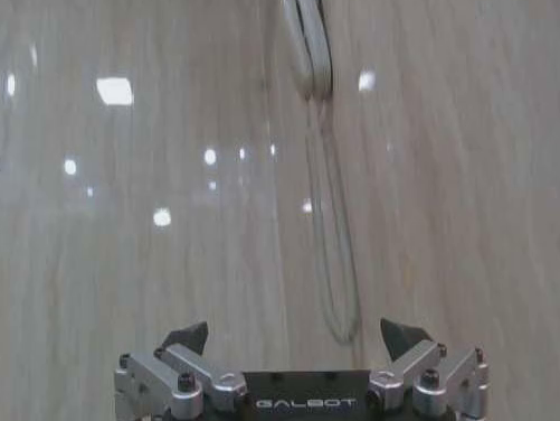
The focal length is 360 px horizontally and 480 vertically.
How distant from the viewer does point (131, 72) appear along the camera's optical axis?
1.277m

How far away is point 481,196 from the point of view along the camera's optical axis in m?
0.245

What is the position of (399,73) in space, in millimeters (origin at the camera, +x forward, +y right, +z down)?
(356, 117, -101)

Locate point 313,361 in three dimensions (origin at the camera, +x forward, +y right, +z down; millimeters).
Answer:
(784, 73, 247)

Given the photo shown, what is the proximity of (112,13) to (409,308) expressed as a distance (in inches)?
53.54

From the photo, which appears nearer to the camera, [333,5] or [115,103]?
[333,5]

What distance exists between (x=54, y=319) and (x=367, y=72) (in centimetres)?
105.4

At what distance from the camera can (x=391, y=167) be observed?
374 mm

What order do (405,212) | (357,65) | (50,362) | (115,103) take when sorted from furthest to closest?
(115,103) → (50,362) → (357,65) → (405,212)

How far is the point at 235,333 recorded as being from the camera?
3.579 feet

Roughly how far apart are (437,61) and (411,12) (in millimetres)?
58

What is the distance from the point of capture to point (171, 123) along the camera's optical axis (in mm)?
1255

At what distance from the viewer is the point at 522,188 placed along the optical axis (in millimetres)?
211

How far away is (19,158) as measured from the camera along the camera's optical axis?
1151 millimetres

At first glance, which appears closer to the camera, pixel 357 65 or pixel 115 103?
pixel 357 65

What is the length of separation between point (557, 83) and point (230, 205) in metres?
1.072

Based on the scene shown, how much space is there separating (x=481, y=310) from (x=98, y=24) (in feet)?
4.682

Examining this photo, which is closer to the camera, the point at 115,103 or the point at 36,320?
the point at 36,320

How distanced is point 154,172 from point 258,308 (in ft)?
1.587

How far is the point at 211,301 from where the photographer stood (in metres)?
1.115

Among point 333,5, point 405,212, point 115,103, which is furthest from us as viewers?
point 115,103

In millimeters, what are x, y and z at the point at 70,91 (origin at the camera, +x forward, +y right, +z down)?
(1227, -710, -303)

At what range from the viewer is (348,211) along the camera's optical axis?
502 mm
